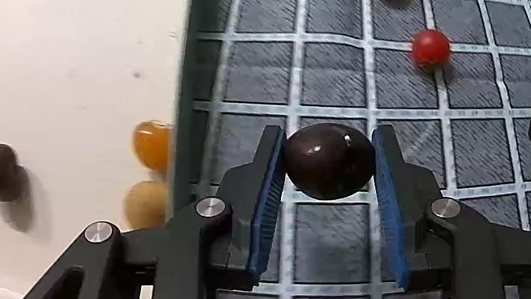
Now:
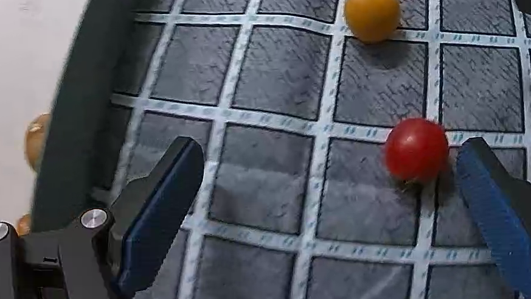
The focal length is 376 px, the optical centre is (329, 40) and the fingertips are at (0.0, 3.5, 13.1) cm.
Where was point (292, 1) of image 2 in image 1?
out of view
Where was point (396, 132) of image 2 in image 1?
[418, 37]
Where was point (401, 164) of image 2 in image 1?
[425, 53]
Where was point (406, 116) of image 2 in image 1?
[417, 35]
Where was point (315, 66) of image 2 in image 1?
[354, 8]
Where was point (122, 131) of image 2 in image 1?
[215, 58]
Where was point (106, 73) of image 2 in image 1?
[195, 20]
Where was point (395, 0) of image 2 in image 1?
out of view
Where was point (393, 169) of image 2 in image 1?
[419, 59]
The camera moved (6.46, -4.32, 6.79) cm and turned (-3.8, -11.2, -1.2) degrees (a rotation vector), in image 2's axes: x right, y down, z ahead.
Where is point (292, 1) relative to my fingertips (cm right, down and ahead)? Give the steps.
Same point in image 1: out of view, so can't triangulate
Depth by eye ≈ 16.2 cm
Right of the camera = (x − centre x) × depth / focal length = (292 − 329) × 16.2 / 376 = -1.6 cm
Down from the camera = (y − centre y) × depth / focal length = (1 − 40) × 16.2 / 376 = -1.7 cm
Offset = (right, down, depth) − fingertips = (-1.6, -1.7, 16.2) − (0.0, 3.5, 13.1) = (-1.6, -5.2, 3.1) cm
If I closed now, would that point be between the fingertips? no
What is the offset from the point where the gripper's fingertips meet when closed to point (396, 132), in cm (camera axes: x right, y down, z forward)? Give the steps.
Same point in image 1: (418, 37)
Lens distortion: small
Without the rotation = (418, 37) rotated by (3.8, 11.2, 1.2) degrees = (501, 14)
Shift in y = 14 − 132 = -118 px
Pixels from centre = 14 − 40 = -26 px
Depth = (focal length × move down − pixels from centre × move ahead) / shift = (376 × (-4.32) − (-26) × 6.79) / (-118) = (-1624.32 − (-176.54)) / (-118) = -1447.78 / (-118) = 12.3 cm
Right of the camera = (x − centre x) × depth / focal length = (396 − 329) × 12.3 / 376 = 2.2 cm
Down from the camera = (y − centre y) × depth / focal length = (132 − 40) × 12.3 / 376 = 3.0 cm
Offset = (right, down, depth) − fingertips = (2.2, 3.0, 12.3) − (0.0, 3.5, 13.1) = (2.2, -0.5, -0.8) cm
If I closed now, would that point be between the fingertips? maybe
